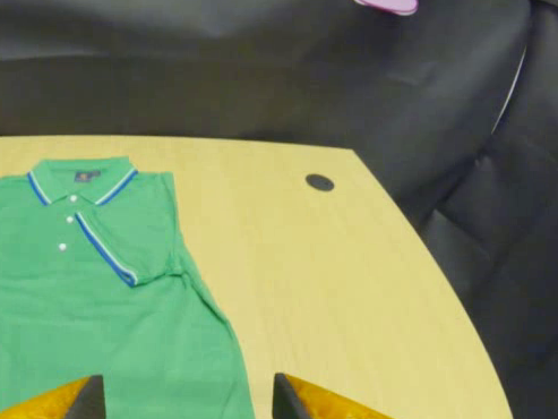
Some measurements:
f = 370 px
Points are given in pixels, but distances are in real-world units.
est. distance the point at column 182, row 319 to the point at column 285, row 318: 11.8 centimeters
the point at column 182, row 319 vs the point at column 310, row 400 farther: the point at column 182, row 319
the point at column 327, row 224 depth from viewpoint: 58.0 centimeters
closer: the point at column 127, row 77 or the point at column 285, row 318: the point at column 285, row 318
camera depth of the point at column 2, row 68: 48.4 centimeters
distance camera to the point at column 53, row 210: 44.7 centimeters
